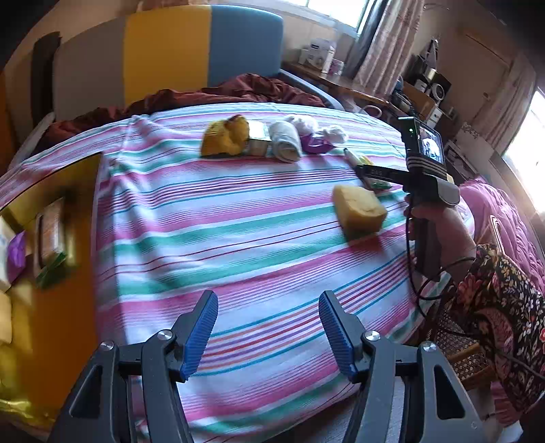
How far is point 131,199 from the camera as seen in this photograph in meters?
0.203

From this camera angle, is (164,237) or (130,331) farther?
(164,237)

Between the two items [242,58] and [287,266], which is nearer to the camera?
[287,266]

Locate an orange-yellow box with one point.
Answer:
(65, 335)

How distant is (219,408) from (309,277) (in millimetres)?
144

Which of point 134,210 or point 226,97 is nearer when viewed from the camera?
point 134,210

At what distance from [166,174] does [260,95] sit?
51.6 centimetres

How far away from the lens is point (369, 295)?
201 mm

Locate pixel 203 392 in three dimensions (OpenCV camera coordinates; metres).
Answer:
(-0.049, 0.118, 0.124)

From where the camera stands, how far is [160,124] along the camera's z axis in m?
0.314

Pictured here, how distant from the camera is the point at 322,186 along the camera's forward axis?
291 mm

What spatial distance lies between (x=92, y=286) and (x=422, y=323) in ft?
1.120

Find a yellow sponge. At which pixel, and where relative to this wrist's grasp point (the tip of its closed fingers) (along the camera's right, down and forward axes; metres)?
[359, 211], offset (0.108, -0.066, 0.099)

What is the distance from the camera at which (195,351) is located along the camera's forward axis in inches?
2.98

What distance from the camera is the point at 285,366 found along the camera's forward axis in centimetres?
14.7

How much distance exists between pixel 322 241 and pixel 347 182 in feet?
0.471

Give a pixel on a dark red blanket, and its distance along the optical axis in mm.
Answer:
(211, 95), 412 mm

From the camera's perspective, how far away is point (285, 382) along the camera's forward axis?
0.140 meters

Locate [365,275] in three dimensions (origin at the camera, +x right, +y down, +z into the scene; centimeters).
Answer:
(10.9, 4.2, 21.4)

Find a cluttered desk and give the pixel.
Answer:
(340, 81)

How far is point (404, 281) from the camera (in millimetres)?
222
